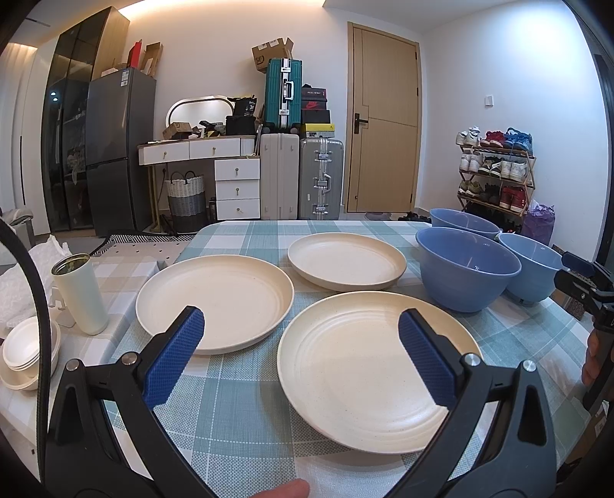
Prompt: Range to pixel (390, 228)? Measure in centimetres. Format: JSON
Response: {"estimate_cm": 72.9}

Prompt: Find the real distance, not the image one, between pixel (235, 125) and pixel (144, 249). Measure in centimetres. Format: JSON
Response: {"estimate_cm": 144.7}

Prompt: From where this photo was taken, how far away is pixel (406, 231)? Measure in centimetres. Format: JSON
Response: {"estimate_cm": 70.9}

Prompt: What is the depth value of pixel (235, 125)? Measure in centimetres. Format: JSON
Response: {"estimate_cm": 204.0}

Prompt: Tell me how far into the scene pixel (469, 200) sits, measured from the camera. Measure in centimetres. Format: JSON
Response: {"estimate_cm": 197.8}

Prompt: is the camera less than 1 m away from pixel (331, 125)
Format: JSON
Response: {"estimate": false}

